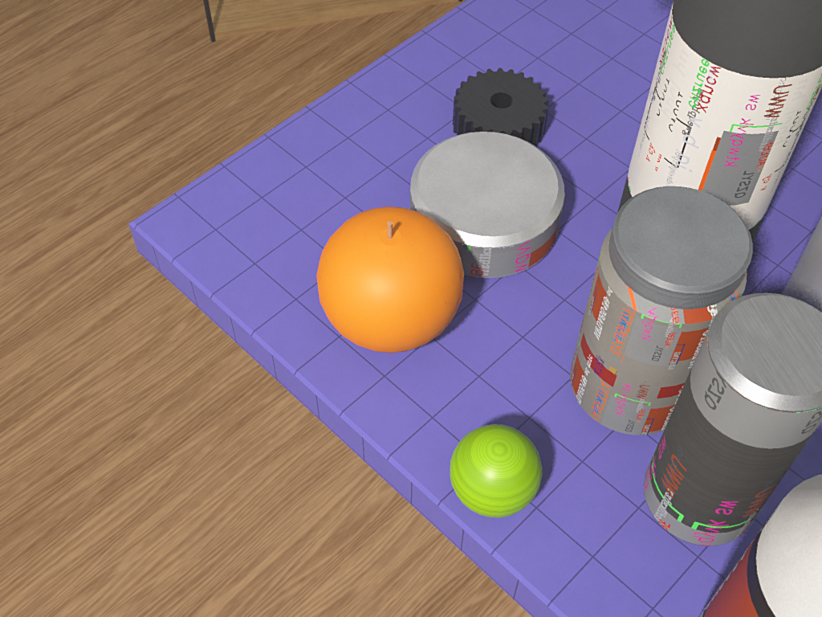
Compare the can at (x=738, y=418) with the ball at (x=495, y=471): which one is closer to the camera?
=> the can
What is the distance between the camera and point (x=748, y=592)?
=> 37.4 centimetres
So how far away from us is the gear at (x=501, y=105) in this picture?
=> 63.0 centimetres
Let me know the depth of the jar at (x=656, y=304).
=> 42.6 centimetres
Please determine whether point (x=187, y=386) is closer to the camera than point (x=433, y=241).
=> no
